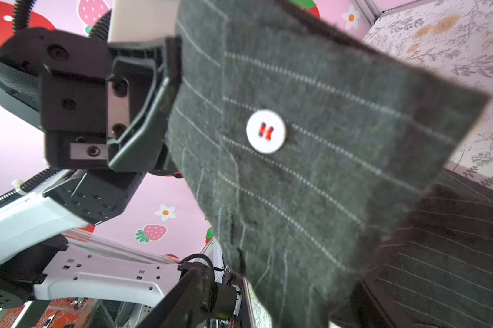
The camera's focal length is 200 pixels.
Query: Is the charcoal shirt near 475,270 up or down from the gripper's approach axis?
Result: down
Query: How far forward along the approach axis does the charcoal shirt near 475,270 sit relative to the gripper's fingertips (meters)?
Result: 0.069 meters
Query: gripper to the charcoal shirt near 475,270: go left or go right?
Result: right
